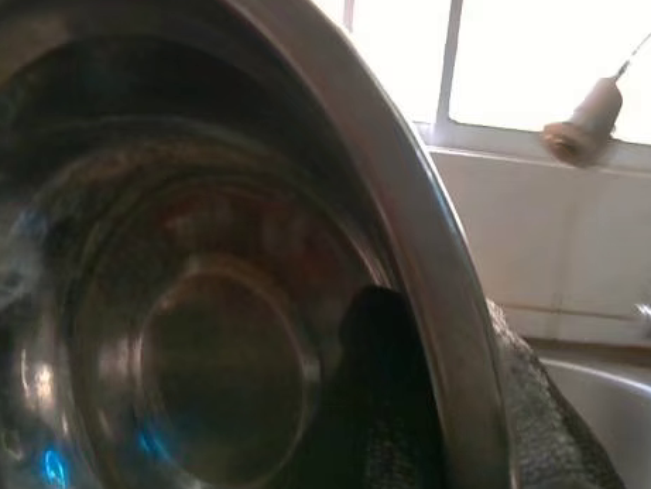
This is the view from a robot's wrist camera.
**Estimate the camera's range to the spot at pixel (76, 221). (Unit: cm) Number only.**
13.9

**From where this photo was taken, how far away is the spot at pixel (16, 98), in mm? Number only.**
120

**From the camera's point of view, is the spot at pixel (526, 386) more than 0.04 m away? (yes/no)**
yes

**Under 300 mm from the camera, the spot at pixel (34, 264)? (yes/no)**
yes

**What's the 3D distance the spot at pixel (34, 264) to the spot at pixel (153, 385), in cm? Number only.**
3.9

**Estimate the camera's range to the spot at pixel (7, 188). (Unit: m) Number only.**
0.132

